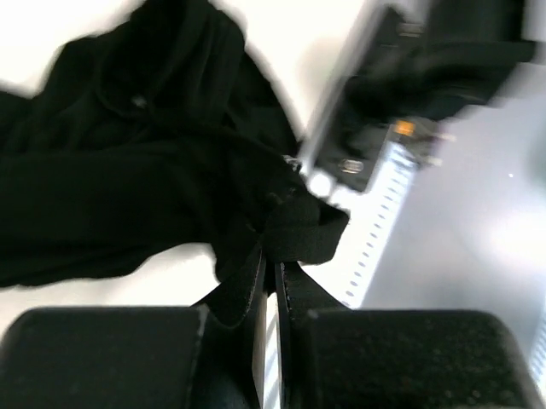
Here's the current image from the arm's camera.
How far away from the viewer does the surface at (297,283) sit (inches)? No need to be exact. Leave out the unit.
4
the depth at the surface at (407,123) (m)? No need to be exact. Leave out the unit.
0.37
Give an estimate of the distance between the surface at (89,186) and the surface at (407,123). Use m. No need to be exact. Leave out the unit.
0.32
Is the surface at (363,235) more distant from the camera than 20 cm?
Yes.
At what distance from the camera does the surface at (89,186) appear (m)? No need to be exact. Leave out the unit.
0.20
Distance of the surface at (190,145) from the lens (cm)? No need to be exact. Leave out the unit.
21
